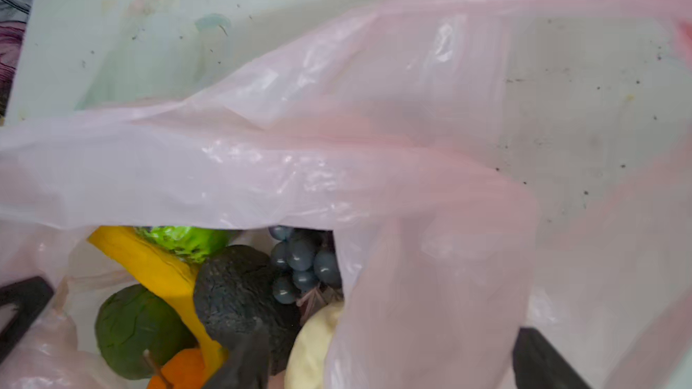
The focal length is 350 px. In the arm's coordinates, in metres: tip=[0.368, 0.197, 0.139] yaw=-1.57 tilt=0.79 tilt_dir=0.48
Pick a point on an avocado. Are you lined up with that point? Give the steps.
Avocado: pixel (233, 300)
Where the gripper would land if lowered straight down: (479, 282)
Offset right in the picture ≈ -0.132 m
Offset up in the picture ≈ -0.009 m
Picture right, in the arm's axes = (cos(yaw), sin(yaw)) = (cos(-1.57), sin(-1.57)) = (0.001, -1.000)
Picture up, in the arm's axes = (-sin(yaw), cos(yaw)) = (1.000, 0.001)
Move = offset right × picture right + offset up × picture up = -0.132 × (0.001, -1.000) + (-0.009) × (1.000, 0.001) = (-0.009, 0.132) m
New position = tip + move = (0.368, 0.197) + (-0.009, 0.132) = (0.359, 0.329) m
Distance to move = √((-0.009)² + 0.132²) = 0.132 m
Lined up (within 0.02 m)? 0.132 ≥ 0.02, so no
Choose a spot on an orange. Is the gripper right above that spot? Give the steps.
Orange: pixel (188, 361)
Where the gripper would land if lowered straight down: (479, 282)
Offset right in the picture ≈ -0.185 m
Offset up in the picture ≈ -0.050 m
Picture right, in the arm's axes = (cos(yaw), sin(yaw)) = (cos(-1.57), sin(-1.57)) = (0.001, -1.000)
Picture up, in the arm's axes = (-sin(yaw), cos(yaw)) = (1.000, 0.001)
Move = offset right × picture right + offset up × picture up = -0.185 × (0.001, -1.000) + (-0.050) × (1.000, 0.001) = (-0.050, 0.185) m
New position = tip + move = (0.368, 0.197) + (-0.050, 0.185) = (0.318, 0.382) m
Distance to move = √((-0.050)² + 0.185²) = 0.192 m
Lined up (within 0.02 m)? 0.192 ≥ 0.02, so no
